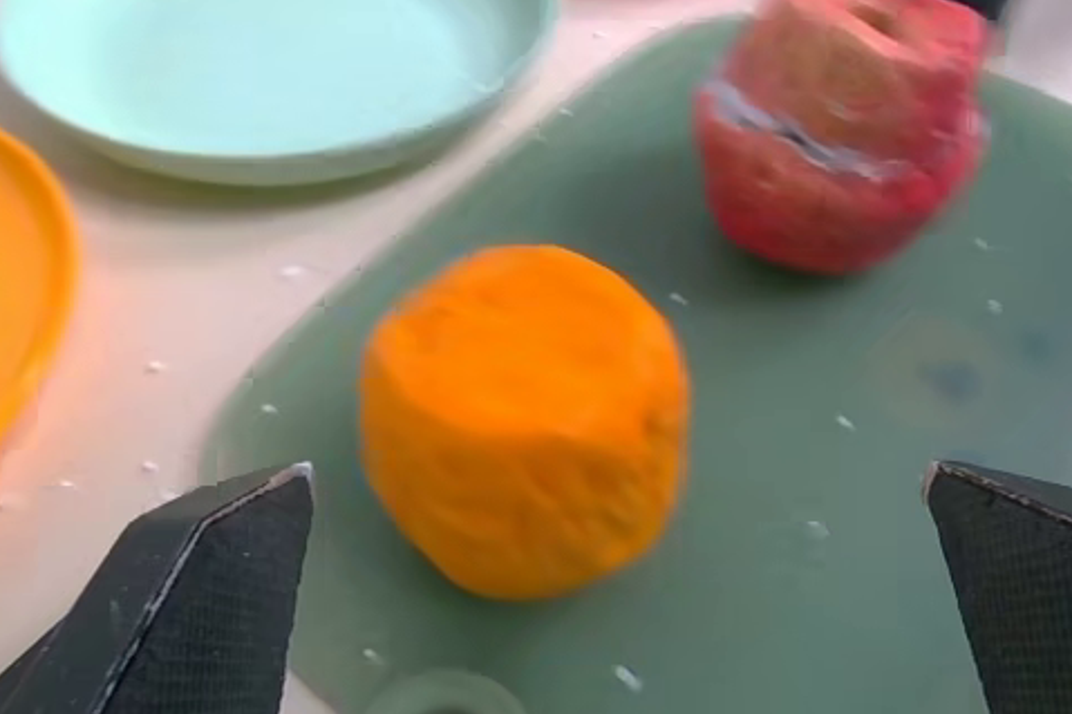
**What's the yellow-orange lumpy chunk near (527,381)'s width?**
about 6 cm

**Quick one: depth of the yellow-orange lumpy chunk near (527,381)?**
about 16 cm

